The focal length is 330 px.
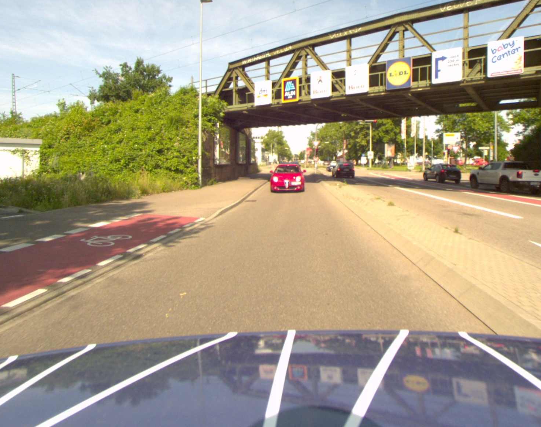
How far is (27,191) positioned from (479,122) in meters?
56.3

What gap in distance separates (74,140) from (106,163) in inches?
284

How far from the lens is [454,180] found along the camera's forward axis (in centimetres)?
2520

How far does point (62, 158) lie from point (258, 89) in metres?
12.9

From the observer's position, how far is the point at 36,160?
17.0 m

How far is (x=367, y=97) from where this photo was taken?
16508mm

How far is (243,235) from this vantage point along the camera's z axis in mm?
7982

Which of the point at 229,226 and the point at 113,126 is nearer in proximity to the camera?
the point at 229,226

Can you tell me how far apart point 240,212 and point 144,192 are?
476 centimetres

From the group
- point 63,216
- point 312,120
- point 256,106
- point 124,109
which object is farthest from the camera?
point 312,120

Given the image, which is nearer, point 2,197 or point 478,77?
point 2,197

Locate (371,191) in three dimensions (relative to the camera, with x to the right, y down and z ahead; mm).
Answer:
(5719, -1235, 18363)

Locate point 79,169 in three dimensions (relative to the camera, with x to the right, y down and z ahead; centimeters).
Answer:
(-943, -224, 1710)

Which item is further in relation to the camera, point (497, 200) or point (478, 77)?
point (497, 200)

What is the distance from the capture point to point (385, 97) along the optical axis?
15.8 metres

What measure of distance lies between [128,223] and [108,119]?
58.7ft

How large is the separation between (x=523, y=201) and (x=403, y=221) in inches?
442

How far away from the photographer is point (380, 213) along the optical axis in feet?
31.3

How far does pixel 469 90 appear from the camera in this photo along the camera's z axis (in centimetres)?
1371

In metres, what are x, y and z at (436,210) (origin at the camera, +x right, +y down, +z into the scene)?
(5.84, -0.12, 11.44)

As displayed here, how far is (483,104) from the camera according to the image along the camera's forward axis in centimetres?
1733

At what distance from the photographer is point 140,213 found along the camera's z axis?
34.8ft

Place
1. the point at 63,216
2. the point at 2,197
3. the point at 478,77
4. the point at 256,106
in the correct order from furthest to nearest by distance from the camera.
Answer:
1. the point at 256,106
2. the point at 478,77
3. the point at 2,197
4. the point at 63,216
